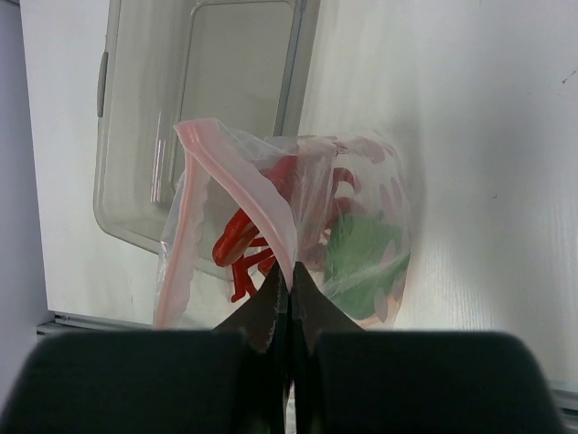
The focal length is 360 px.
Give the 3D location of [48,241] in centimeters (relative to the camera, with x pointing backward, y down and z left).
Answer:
(-76.1, 5.2, 51.1)

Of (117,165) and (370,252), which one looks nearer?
(370,252)

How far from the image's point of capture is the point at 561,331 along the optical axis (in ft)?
1.133

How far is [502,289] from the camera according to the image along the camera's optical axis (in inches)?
14.48

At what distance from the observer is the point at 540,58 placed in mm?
345

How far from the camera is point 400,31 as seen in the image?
1.328 ft

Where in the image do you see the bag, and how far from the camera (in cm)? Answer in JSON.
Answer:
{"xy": [363, 181], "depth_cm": 40.4}

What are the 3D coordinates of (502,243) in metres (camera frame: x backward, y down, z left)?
(-0.366, 0.027, -0.222)

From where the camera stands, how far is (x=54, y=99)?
722mm

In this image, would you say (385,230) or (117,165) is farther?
(117,165)

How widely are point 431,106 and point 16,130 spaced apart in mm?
834

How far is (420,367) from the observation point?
3.2cm

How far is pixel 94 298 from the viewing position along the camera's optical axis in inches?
27.40

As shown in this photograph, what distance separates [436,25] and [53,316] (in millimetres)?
911

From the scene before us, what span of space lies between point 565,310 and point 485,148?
179 millimetres

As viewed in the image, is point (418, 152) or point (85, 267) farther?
point (85, 267)

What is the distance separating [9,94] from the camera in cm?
76.0

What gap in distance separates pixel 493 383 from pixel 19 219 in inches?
37.54
